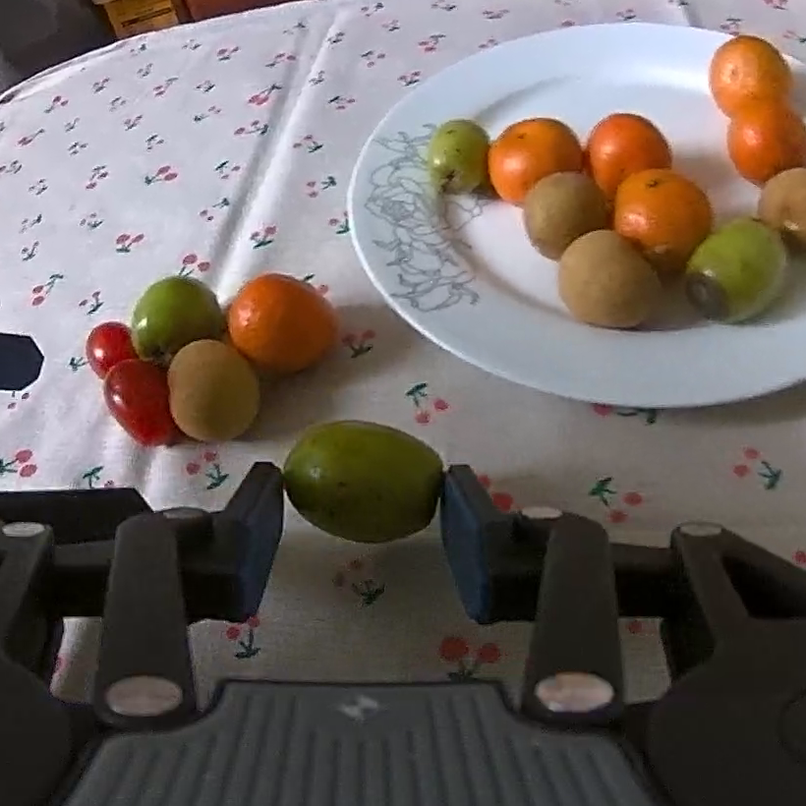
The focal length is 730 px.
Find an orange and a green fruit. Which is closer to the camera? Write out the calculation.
Orange: at (660, 209), depth ≈ 20.0 cm
Green fruit: at (359, 480), depth ≈ 13.8 cm
Depths: 13.8 < 20.0
Closer to the camera: green fruit
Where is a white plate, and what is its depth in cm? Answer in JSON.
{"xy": [457, 266], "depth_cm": 23.1}
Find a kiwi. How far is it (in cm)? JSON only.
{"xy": [566, 204], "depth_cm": 21.1}
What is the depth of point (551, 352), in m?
0.196
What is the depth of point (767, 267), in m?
0.179
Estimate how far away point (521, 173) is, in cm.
23.5
